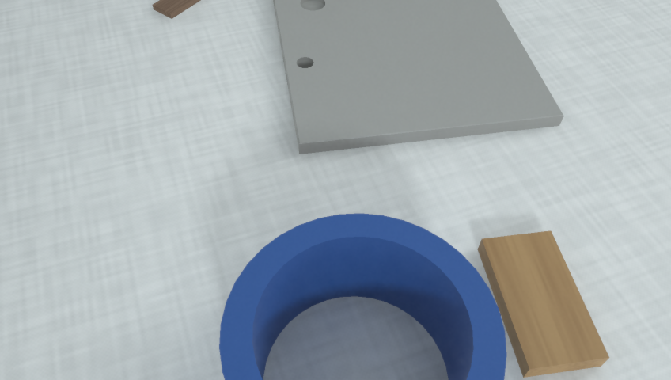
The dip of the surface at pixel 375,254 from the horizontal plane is 90°.
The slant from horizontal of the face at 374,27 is 0°.
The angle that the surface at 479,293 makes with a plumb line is 90°.
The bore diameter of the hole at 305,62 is 0.4 inches.
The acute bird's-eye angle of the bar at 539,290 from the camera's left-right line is 81°.
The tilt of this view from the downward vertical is 39°.
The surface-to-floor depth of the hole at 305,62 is 0.3 inches.
